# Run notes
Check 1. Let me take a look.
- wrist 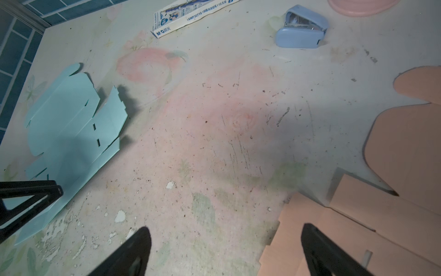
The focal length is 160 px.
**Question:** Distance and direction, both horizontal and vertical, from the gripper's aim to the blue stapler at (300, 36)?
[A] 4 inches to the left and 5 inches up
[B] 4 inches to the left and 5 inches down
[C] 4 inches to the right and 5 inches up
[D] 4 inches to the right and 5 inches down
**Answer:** C

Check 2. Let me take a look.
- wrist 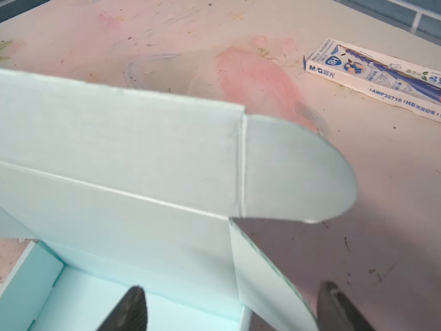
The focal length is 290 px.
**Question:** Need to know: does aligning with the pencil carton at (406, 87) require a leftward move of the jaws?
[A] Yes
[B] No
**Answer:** B

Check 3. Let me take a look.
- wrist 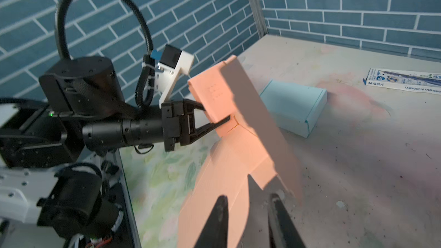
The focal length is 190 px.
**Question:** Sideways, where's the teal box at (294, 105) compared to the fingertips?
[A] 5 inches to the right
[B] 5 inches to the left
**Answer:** A

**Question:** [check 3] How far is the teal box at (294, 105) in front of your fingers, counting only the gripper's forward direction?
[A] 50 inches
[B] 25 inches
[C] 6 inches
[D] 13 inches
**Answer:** D

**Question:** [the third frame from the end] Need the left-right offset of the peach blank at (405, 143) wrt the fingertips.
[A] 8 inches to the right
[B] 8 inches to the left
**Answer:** A

